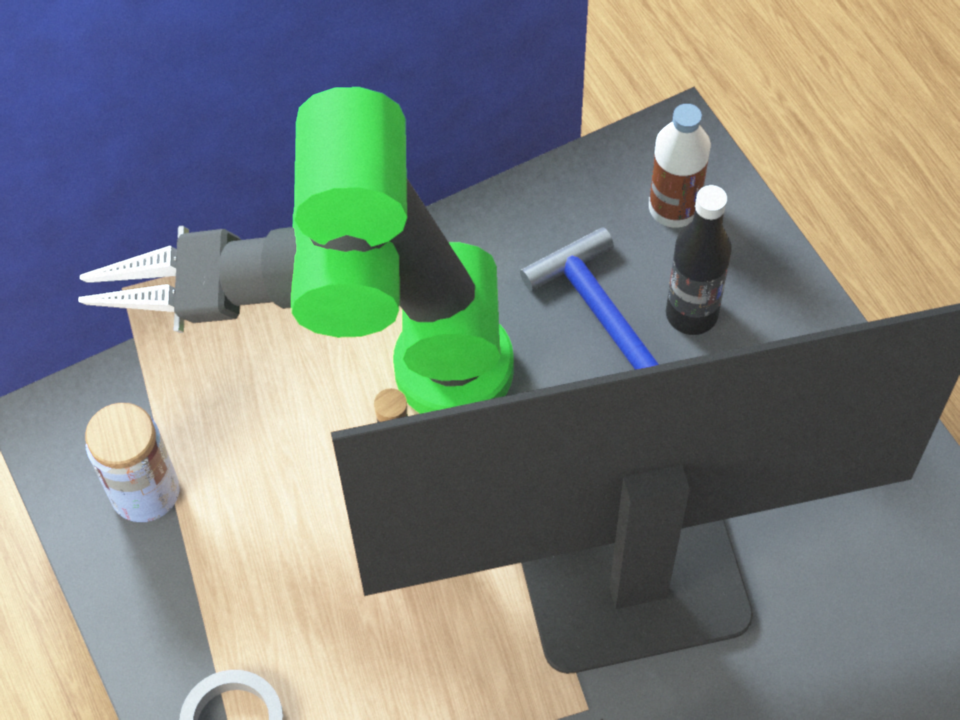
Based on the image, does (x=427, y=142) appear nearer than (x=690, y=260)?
No

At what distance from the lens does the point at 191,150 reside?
7.339ft

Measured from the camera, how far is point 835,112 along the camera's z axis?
3.051 meters

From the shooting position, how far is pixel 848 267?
2901 millimetres

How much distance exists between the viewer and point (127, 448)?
1.775m

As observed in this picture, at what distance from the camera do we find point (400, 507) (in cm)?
155.7

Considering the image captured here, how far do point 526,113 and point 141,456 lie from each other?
3.209 feet

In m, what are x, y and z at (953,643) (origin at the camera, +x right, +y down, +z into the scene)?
(0.485, 0.290, 1.815)

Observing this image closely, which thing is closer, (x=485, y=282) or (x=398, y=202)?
(x=398, y=202)

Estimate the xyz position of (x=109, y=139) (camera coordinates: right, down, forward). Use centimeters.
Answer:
(-44.8, -26.6, 214.3)

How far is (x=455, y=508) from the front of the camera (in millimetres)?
1584

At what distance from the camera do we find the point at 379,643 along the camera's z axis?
1.824 m

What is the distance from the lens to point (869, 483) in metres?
1.751

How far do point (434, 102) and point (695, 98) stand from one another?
0.415 metres

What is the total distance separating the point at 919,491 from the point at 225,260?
77.7 cm

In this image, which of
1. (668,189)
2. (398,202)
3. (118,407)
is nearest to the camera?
(398,202)

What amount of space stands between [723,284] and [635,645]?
15.96 inches
